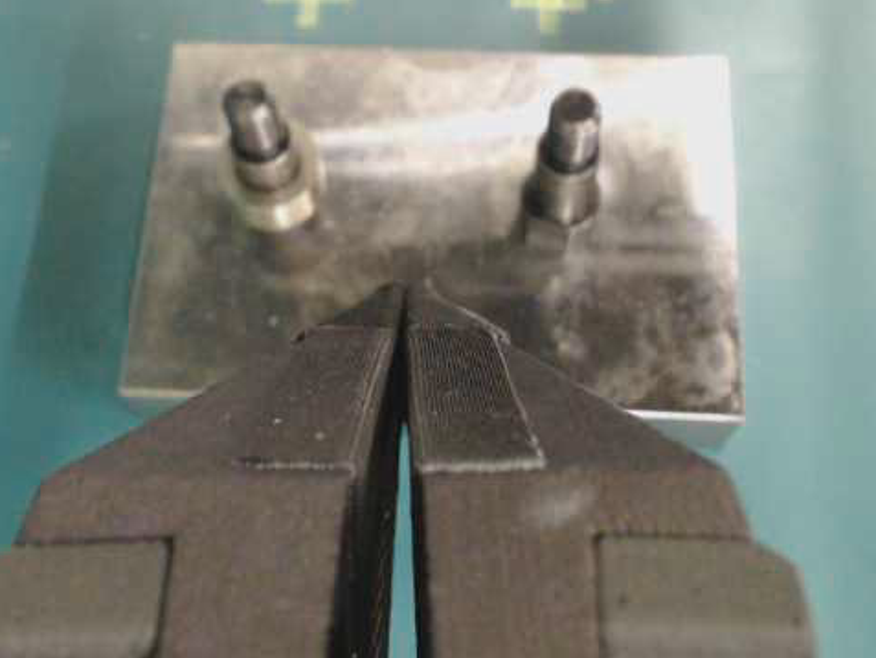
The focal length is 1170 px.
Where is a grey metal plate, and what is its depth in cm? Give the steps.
Location: (436, 232)
Edges: (145, 211), (735, 247)
Apparent size = √((735 - 145)² + (247 - 211)²) = 591 px
Physical size ≈ 14.7 cm
Depth = focal length × physical size / apparent size = 1170 × 14.7 / 591 = 29.1 cm
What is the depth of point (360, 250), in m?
0.288
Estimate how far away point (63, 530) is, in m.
0.079
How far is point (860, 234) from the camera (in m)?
0.312
